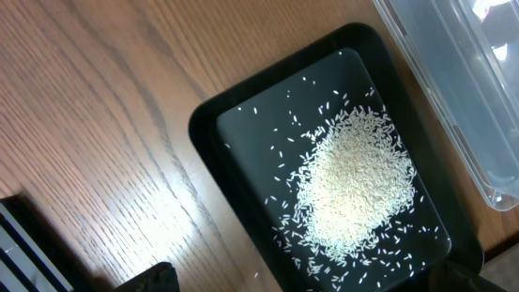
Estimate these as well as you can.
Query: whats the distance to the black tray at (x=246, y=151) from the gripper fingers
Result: The straight-line distance between the gripper tips and the black tray is 22 cm.
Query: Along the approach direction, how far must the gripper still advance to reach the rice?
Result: The approach depth from the fingertips to the rice is about 20 cm.
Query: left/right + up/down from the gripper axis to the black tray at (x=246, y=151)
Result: The alignment correction needed for the black tray at (x=246, y=151) in the tool frame is 5 cm left and 4 cm down.
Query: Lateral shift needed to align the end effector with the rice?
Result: Centering the tool tip on the rice calls for a sideways translation of 6 cm right.
